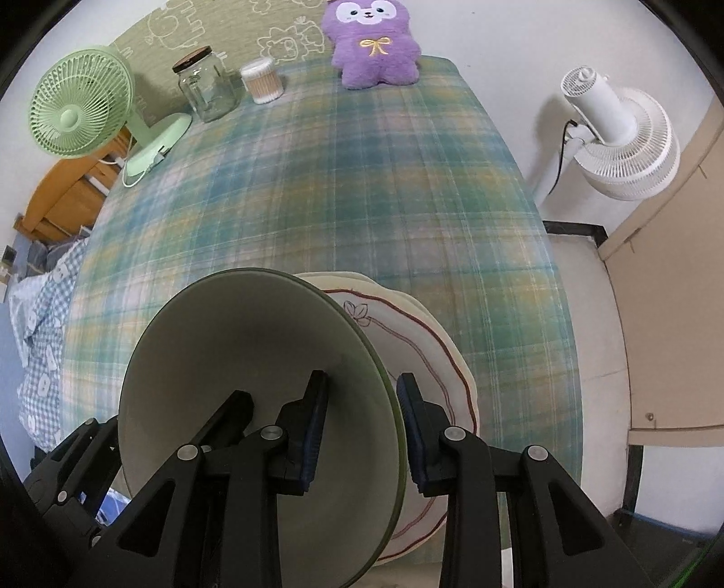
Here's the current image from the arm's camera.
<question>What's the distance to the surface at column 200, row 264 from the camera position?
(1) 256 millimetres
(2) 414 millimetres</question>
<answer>1</answer>
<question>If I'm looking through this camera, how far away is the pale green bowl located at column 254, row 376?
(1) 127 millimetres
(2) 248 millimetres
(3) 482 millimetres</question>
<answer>1</answer>
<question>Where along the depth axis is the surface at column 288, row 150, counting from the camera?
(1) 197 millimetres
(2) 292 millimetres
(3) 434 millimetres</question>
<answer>2</answer>
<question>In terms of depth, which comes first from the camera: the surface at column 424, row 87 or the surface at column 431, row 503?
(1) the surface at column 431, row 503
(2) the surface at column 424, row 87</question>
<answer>1</answer>
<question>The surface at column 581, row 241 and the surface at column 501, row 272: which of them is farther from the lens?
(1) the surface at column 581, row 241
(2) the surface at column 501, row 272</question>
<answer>1</answer>
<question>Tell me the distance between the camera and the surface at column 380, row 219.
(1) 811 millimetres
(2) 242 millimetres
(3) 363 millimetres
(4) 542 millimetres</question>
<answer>2</answer>
